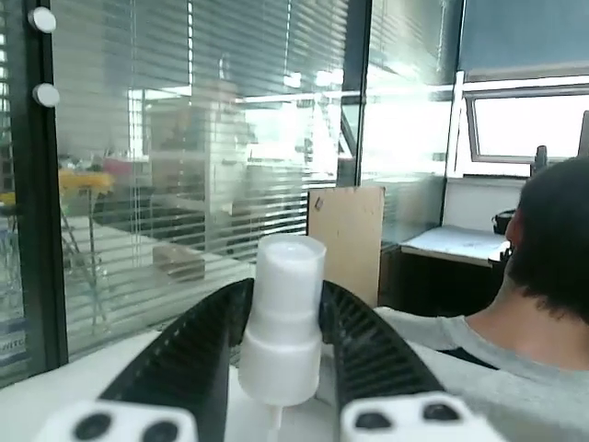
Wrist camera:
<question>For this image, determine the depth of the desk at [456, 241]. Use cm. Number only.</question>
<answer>149.9</answer>
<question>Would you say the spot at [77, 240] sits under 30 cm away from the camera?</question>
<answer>Nope</answer>
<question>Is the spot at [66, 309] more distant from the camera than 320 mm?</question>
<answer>Yep</answer>
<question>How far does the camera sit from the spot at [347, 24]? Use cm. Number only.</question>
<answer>110.3</answer>
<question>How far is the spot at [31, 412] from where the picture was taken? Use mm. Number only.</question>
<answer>548</answer>
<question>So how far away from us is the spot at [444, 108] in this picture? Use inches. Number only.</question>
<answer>64.6</answer>
